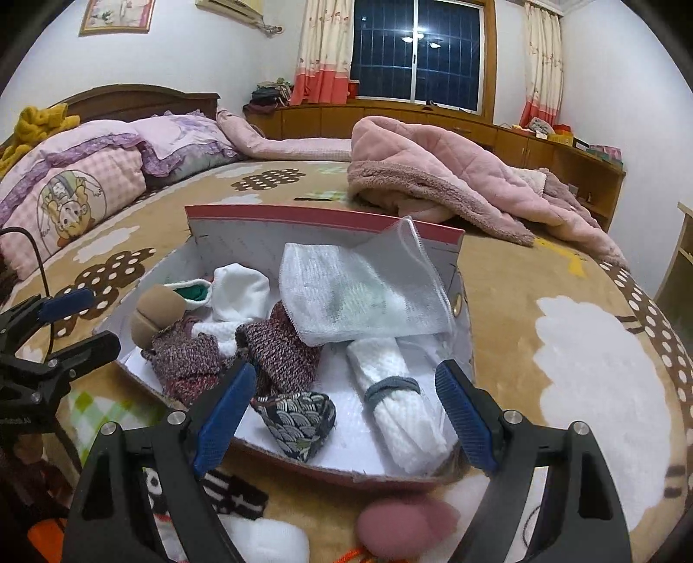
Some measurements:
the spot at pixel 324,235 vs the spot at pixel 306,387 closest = The spot at pixel 306,387
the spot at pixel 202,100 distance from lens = 1405 mm
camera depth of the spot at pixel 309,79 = 1899 mm
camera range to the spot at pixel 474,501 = 107 mm
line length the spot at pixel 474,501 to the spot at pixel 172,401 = 181 mm
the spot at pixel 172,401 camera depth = 114 mm
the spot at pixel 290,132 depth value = 2080 mm
